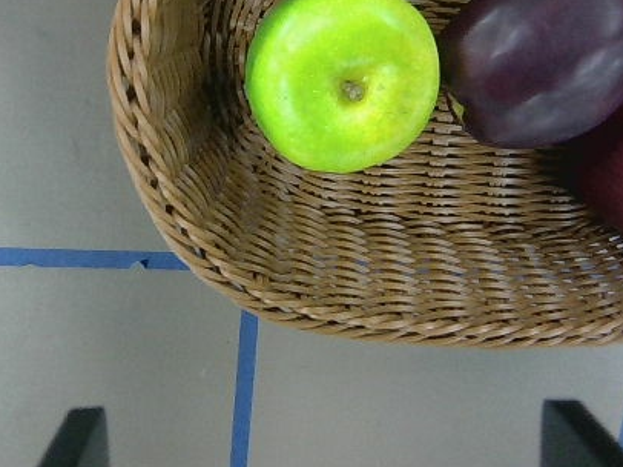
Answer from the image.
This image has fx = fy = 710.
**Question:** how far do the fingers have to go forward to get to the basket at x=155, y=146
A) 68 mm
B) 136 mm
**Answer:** B) 136 mm

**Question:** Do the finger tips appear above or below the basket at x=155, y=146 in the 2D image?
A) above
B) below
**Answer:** B) below

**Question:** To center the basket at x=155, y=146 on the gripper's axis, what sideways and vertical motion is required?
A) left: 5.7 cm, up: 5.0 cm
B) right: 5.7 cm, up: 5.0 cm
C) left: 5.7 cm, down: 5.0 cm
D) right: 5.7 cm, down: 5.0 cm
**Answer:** A) left: 5.7 cm, up: 5.0 cm

